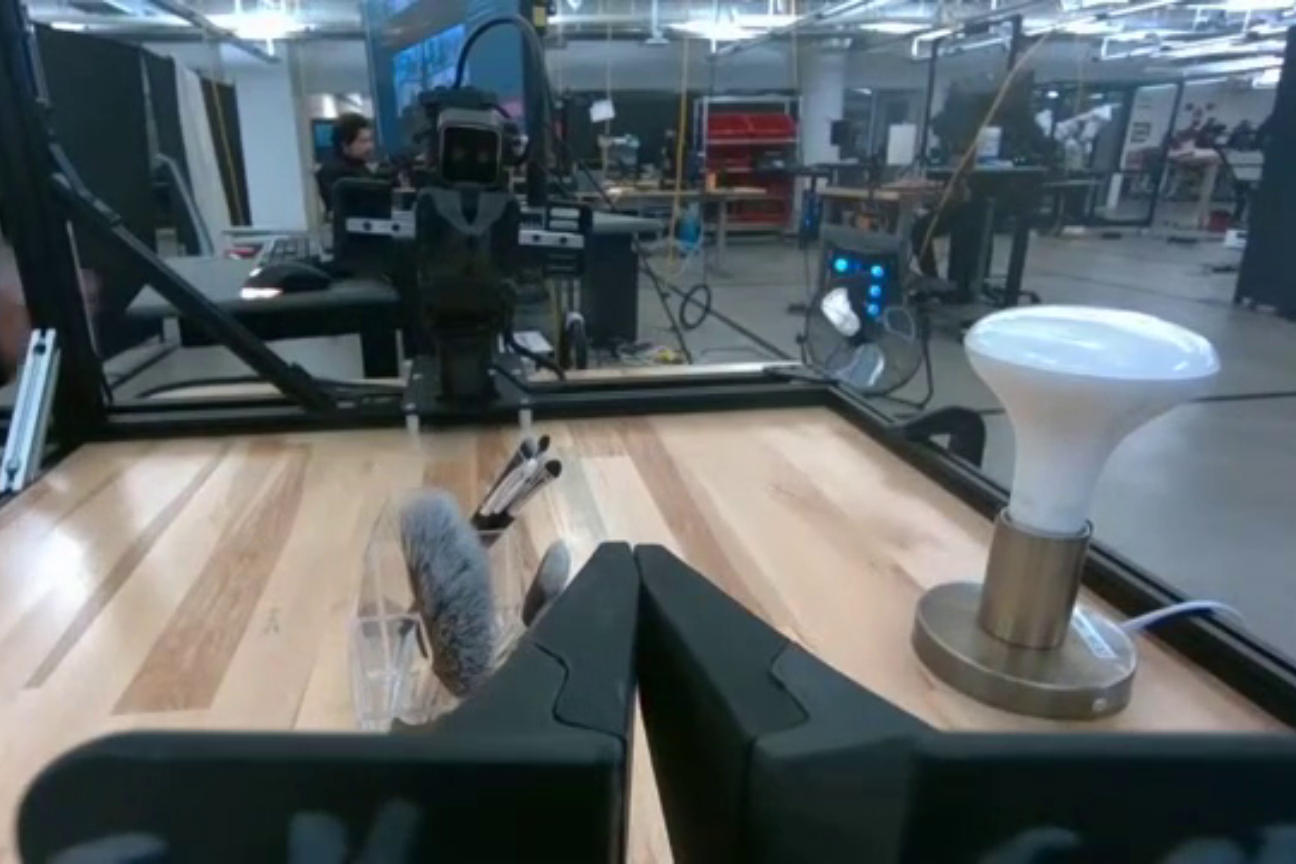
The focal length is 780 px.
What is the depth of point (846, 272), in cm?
386.6
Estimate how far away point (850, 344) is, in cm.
342.7
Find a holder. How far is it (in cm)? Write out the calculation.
Pixel: (1021, 649)
Endpoints: (1012, 708), (1046, 537)
Size in pixels = sqrt((1046 - 1012)^2 + (708 - 537)^2) = 174 px
Actual size: about 8.1 cm
Distance = focal length * actual size / size in pixels = 780 * 8.1 / 174 = 36.3 cm
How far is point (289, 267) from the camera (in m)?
1.101
